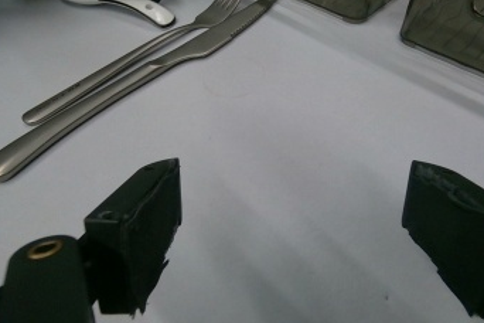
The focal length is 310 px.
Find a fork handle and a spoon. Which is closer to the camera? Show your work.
Fork handle: at (55, 104), depth: about 18.7 cm
Spoon: at (129, 0), depth: about 24.5 cm
Depths: 18.7 < 24.5
Closer to the camera: fork handle
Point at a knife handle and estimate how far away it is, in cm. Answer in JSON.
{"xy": [20, 152], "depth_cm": 16.5}
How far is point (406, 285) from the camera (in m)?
0.113
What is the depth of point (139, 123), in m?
0.174
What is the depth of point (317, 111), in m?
0.170
